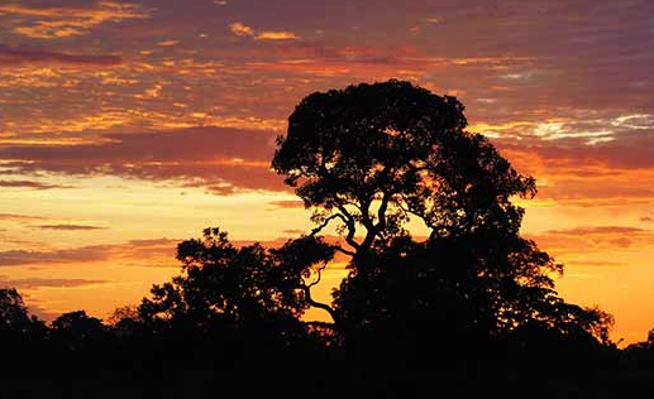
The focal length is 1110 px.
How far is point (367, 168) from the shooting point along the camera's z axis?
48410 millimetres

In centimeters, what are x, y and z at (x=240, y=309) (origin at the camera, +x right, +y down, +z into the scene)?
(-405, 521, 5202)

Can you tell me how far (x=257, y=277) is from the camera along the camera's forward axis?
170 feet

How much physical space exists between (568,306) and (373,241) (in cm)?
975

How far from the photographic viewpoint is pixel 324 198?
4897 cm

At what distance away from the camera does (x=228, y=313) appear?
52.6 metres

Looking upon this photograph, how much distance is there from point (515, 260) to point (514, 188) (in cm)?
334

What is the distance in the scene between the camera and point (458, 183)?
48940 mm

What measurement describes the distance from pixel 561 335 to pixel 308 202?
12873 mm

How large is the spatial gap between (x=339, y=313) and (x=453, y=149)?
8831mm

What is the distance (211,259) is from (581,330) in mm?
17836

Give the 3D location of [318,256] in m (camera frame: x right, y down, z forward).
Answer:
(-0.40, 2.59, 49.81)

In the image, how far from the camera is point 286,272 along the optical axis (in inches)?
2010

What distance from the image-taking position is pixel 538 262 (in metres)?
50.5

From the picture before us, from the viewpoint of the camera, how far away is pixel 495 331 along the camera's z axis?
48.3 m

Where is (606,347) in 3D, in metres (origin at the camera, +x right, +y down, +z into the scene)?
(12.79, 6.80, 50.18)

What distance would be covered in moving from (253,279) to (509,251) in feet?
39.5

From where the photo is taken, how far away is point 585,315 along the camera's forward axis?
5093 cm
